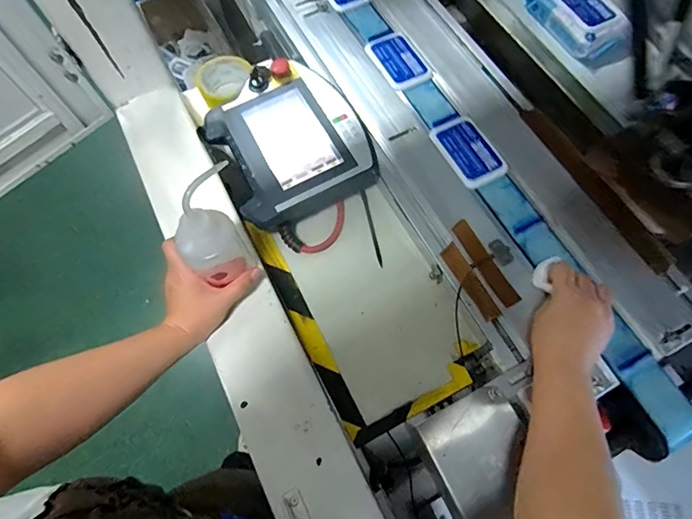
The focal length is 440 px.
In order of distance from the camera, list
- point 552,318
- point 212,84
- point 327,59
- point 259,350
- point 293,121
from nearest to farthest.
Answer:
point 552,318 → point 259,350 → point 293,121 → point 327,59 → point 212,84

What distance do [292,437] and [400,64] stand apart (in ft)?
1.82

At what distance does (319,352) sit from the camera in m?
0.56

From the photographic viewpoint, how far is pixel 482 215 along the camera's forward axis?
0.57 m

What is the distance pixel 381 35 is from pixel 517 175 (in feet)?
1.05

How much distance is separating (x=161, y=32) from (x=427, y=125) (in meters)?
1.45

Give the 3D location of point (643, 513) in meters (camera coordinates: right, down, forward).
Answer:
(0.586, 0.500, 0.830)

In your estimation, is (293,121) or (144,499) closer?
(144,499)

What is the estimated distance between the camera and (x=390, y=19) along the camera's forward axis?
73.2 centimetres

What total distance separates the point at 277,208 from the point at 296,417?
0.26 m

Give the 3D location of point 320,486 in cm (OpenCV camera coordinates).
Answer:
(-2.6, 23.9, 45.4)

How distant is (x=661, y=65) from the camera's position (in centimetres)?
46.0

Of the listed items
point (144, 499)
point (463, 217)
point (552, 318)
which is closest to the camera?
point (144, 499)

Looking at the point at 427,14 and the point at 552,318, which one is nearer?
the point at 552,318

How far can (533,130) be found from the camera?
0.63 meters

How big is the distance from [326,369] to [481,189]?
0.32m

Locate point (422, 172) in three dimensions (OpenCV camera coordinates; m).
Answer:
(0.106, -0.119, 0.602)

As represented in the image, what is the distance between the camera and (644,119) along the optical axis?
50.1cm

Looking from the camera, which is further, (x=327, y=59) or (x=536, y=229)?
(x=327, y=59)

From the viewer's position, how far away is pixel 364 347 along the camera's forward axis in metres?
0.55

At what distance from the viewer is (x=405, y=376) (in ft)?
1.74

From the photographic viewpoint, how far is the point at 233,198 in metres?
0.60

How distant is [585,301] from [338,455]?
305mm
